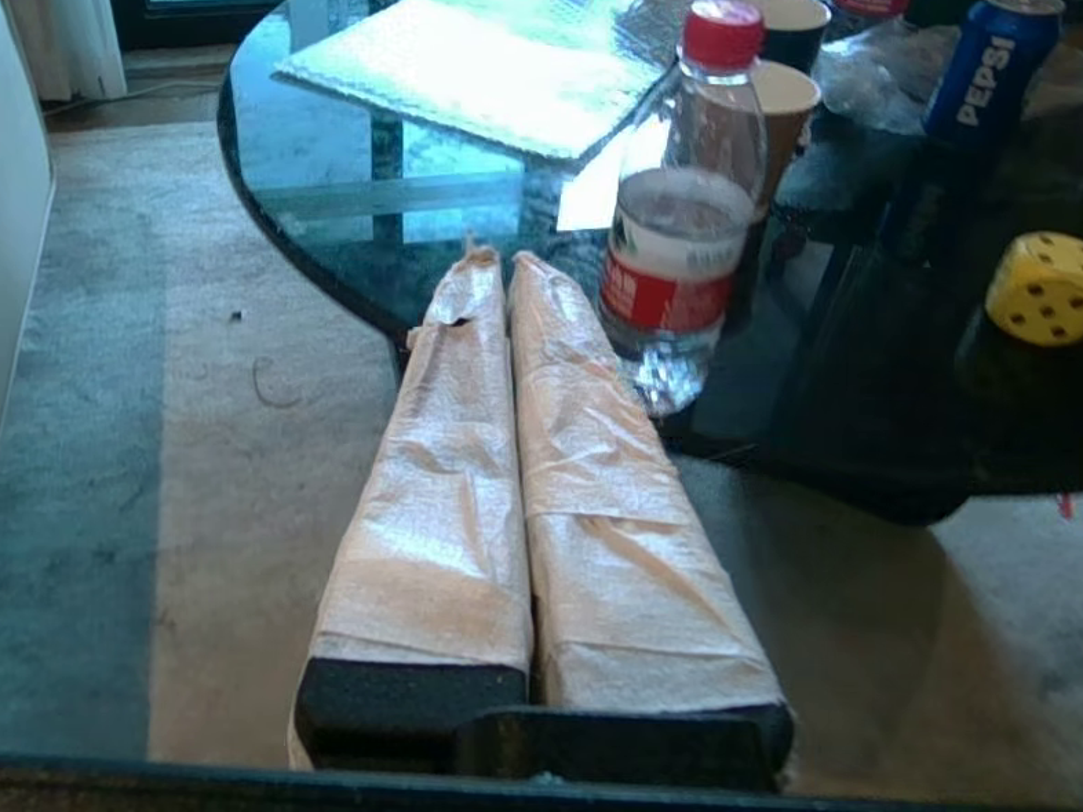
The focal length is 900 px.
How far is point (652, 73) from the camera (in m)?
0.812
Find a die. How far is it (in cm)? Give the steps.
Position in the image: (1051, 290)
Endpoints: (1029, 342), (1074, 237)
Span in pixels = √((1074 - 1029)² + (342 - 237)²) = 114 px
Physical span ≈ 6.8 cm
Depth = focal length × physical span / span in pixels = 900 × 6.8 / 114 = 53.7 cm
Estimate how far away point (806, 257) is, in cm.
60.6
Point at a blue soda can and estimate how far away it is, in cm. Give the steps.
Position in the image: (1007, 42)
Endpoints: (955, 51), (1029, 83)
Span in pixels = √((1029 - 955)² + (83 - 51)²) = 81 px
Physical span ≈ 5.7 cm
Depth = focal length × physical span / span in pixels = 900 × 5.7 / 81 = 63.3 cm
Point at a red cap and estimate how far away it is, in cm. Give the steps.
Position in the image: (721, 37)
Endpoints: (685, 24), (761, 44)
Span in pixels = √((761 - 685)² + (44 - 24)²) = 79 px
Physical span ≈ 3.3 cm
Depth = focal length × physical span / span in pixels = 900 × 3.3 / 79 = 37.6 cm
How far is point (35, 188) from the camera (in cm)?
106.7
